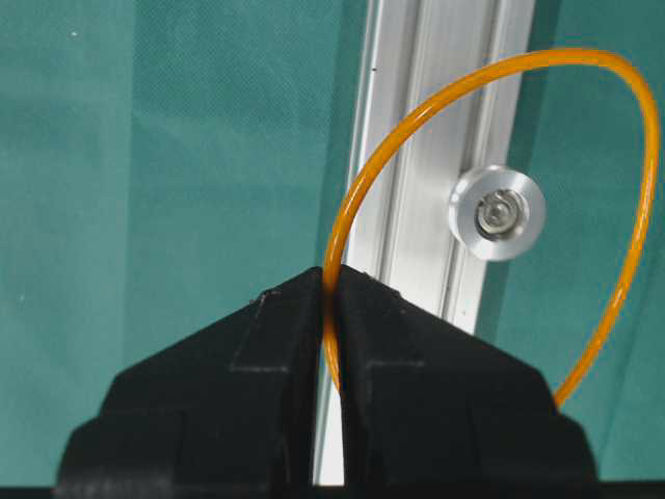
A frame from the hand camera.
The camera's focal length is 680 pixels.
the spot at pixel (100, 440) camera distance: 2.7 inches
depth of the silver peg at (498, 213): 9.6 inches
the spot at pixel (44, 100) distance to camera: 11.0 inches
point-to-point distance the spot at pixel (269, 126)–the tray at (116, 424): no tray in view
